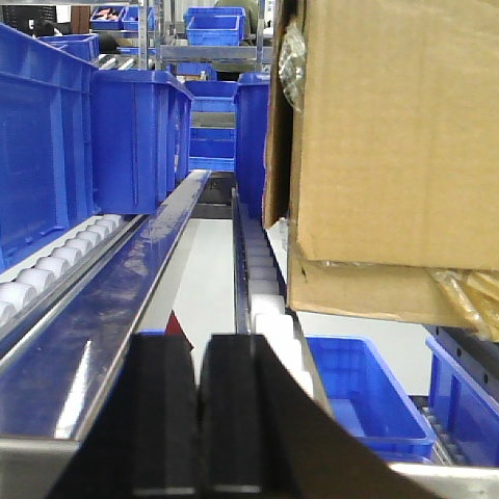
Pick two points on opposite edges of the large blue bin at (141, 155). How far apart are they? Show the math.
True span ≈ 16.5 cm
Opposite edges: (141, 71), (141, 212)
Span in the image = 212 - 71 = 141 px
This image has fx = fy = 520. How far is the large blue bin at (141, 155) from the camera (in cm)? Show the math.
Distance from the camera = focal length × true span / span in the image = 520 × 16.5 / 141 = 60.9 cm
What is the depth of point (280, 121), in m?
0.301
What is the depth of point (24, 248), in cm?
40.7
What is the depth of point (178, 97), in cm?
75.2
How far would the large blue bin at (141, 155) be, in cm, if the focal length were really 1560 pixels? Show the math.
Distance from the camera = focal length × true span / span in the image = 1560 × 16.5 / 141 = 182.6 cm
